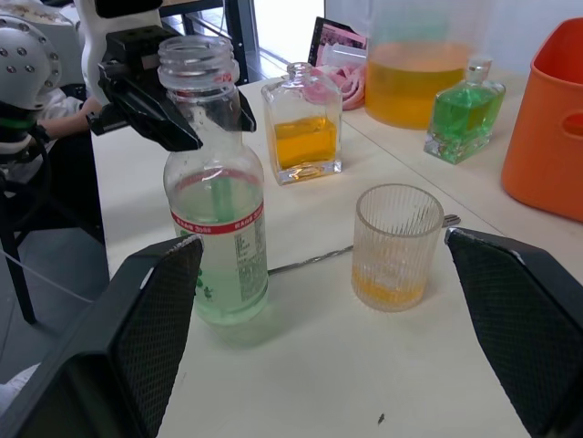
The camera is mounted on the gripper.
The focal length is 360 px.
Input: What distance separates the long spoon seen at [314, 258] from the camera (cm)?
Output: 37.1 centimeters
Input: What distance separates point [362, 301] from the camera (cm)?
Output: 32.9 centimeters
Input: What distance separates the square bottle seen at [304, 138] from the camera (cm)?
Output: 44.5 centimeters
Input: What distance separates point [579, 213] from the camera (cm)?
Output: 37.6 centimeters
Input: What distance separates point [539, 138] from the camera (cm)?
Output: 36.5 centimeters
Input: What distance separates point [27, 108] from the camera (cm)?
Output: 32.1 centimeters
